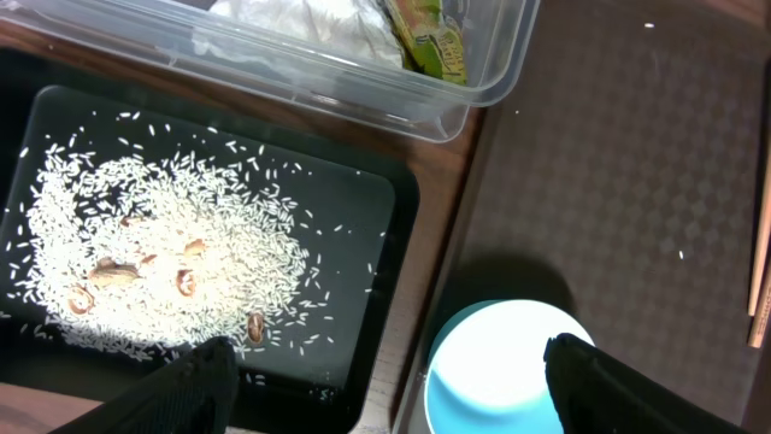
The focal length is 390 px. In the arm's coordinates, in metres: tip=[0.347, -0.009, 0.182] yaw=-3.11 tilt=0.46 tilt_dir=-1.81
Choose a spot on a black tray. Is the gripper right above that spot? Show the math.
Black tray: at (357, 192)
Going straight down, the gripper lands at: (352, 262)
Offset right in the image ≈ 0.003 m
Offset up in the image ≈ 0.051 m
Image right, in the arm's axes = (cos(yaw), sin(yaw)) = (cos(-3.11), sin(-3.11)) = (-1.000, -0.032)
Image up, in the arm's axes = (-sin(yaw), cos(yaw)) = (0.032, -1.000)
Move = offset right · image right + offset up · image up = 0.003 · (-1.000, -0.032) + 0.051 · (0.032, -1.000) = (-0.001, -0.051) m
Goal = tip + move = (0.347, -0.009) + (-0.001, -0.051) = (0.346, -0.060) m
Distance to move = √((-0.001)² + (-0.051)²) = 0.051 m
Lined up (within 0.02 m)? 0.051 ≥ 0.02, so no
